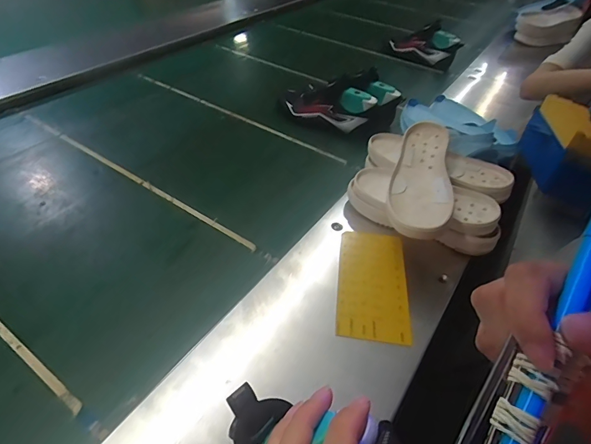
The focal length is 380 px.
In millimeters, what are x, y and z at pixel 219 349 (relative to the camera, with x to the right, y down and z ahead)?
(-91, 153, 459)

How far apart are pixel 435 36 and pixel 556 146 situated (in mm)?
643

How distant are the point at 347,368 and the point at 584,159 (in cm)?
51.2

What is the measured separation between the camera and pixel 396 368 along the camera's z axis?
454 millimetres

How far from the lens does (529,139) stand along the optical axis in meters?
0.691

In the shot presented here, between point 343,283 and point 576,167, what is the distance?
433 mm

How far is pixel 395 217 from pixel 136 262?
0.412 m

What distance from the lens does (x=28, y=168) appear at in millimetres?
728

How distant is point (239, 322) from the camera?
19.24 inches

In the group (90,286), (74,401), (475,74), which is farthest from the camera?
(475,74)

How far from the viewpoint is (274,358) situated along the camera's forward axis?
0.459m

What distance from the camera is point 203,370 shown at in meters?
0.441

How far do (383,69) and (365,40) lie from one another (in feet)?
0.421

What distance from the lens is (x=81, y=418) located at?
0.428 metres

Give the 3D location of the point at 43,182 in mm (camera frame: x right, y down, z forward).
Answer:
(-465, -72, 702)

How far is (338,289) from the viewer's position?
0.534 metres

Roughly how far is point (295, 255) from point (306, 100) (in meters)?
0.454

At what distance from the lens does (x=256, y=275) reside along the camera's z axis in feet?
1.959

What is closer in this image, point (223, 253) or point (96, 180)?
point (223, 253)

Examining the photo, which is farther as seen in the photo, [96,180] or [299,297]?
[96,180]

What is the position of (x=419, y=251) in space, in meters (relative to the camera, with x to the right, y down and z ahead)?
(0.199, 0.048, 0.612)

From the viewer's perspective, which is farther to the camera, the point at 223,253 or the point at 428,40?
the point at 428,40

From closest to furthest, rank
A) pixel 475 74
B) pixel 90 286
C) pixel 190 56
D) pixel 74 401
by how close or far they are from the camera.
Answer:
pixel 74 401 → pixel 90 286 → pixel 475 74 → pixel 190 56
